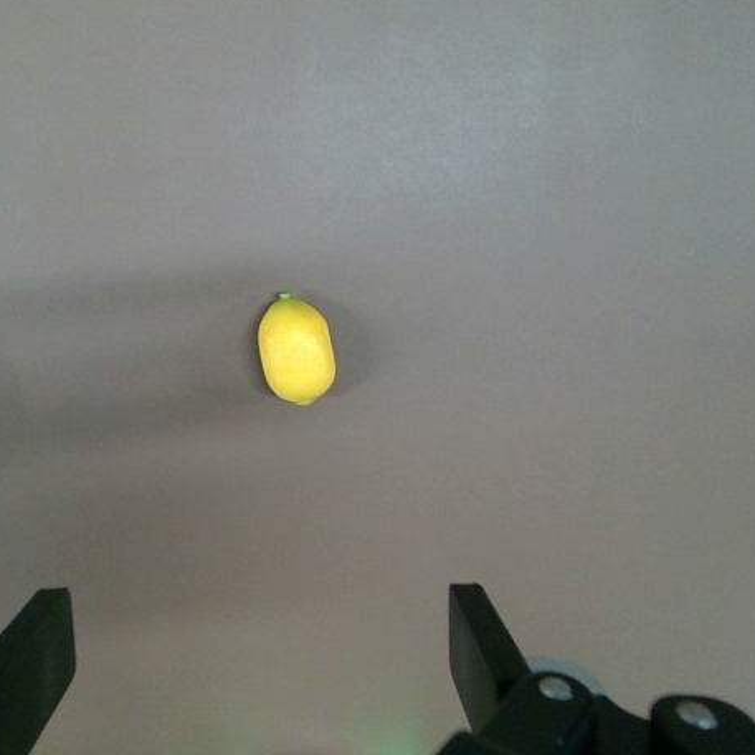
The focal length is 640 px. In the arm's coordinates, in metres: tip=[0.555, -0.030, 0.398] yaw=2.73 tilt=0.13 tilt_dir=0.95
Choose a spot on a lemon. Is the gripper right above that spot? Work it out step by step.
Lemon: at (298, 365)
Spot straight below the gripper: (297, 332)
Error right in the image: about 0.000 m
Error up in the image: about -0.026 m
Image right, in the arm's axes = (cos(yaw), sin(yaw)) = (cos(2.73), sin(2.73)) = (-0.916, 0.400)
Image up, in the arm's axes = (-sin(yaw), cos(yaw)) = (-0.400, -0.916)
Move = error right * image right + error up * image up = 0.000 * (-0.916, 0.400) + (-0.026) * (-0.400, -0.916) = (0.010, 0.024) m
Target = tip + move = (0.555, -0.030) + (0.010, 0.024) = (0.565, -0.006) m
Length of the move = sqrt(0.010^2 + 0.024^2) = 0.026 m
Lined up (within 0.02 m)? 0.026 >= 0.02, so no
